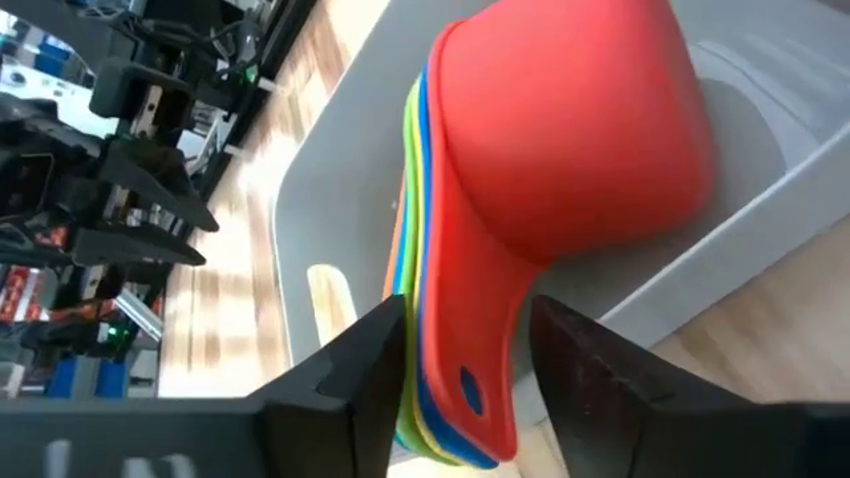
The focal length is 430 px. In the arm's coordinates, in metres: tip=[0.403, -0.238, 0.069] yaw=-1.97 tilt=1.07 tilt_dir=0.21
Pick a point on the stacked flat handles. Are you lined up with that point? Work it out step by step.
Stacked flat handles: at (468, 385)
Spot straight below the gripper: (470, 315)
Gap right in the picture ≈ 0.003 m
Gap up in the picture ≈ -0.018 m
Picture right, in the arm's axes = (cos(yaw), sin(yaw)) = (cos(-1.97), sin(-1.97)) = (-0.389, -0.921)
Picture up, in the arm's axes = (-sin(yaw), cos(yaw)) = (0.921, -0.389)
Move = gap right × picture right + gap up × picture up = 0.003 × (-0.389, -0.921) + (-0.018) × (0.921, -0.389) = (-0.018, 0.004) m
New position = tip + move = (0.403, -0.238) + (-0.018, 0.004) = (0.385, -0.234) m
Length of the move = √((-0.018)² + 0.004²) = 0.018 m
Lined up (within 0.02 m)? 0.018 < 0.02, so yes
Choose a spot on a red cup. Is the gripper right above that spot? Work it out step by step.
Red cup: at (571, 146)
Spot straight below the gripper: (470, 315)
Gap right in the picture ≈ 0.036 m
Gap up in the picture ≈ 0.031 m
Picture right, in the arm's axes = (cos(yaw), sin(yaw)) = (cos(-1.97), sin(-1.97)) = (-0.389, -0.921)
Picture up, in the arm's axes = (-sin(yaw), cos(yaw)) = (0.921, -0.389)
Move = gap right × picture right + gap up × picture up = 0.036 × (-0.389, -0.921) + 0.031 × (0.921, -0.389) = (0.015, -0.045) m
New position = tip + move = (0.403, -0.238) + (0.015, -0.045) = (0.418, -0.283) m
Length of the move = √(0.015² + (-0.045)²) = 0.047 m
Lined up (within 0.02 m)? 0.047 ≥ 0.02, so no
